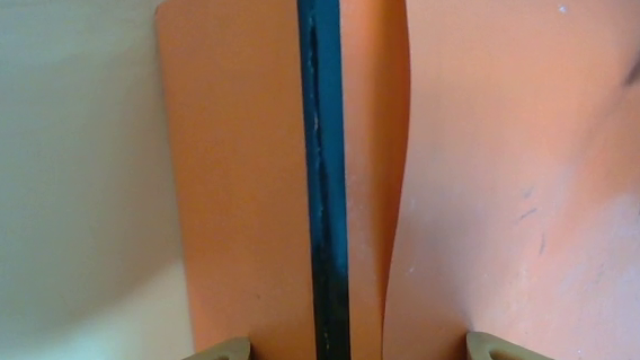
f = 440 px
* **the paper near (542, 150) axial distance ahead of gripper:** 1.9 cm
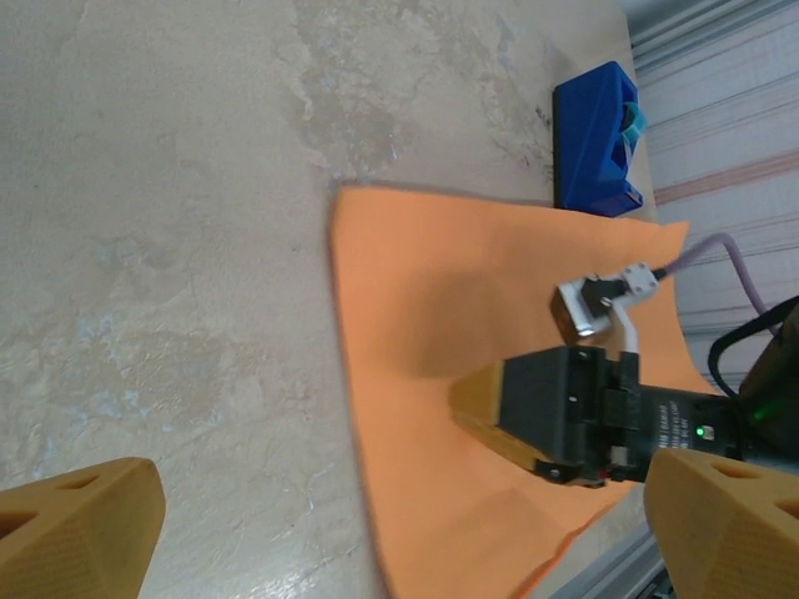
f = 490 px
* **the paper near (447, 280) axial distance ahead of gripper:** 25.4 cm
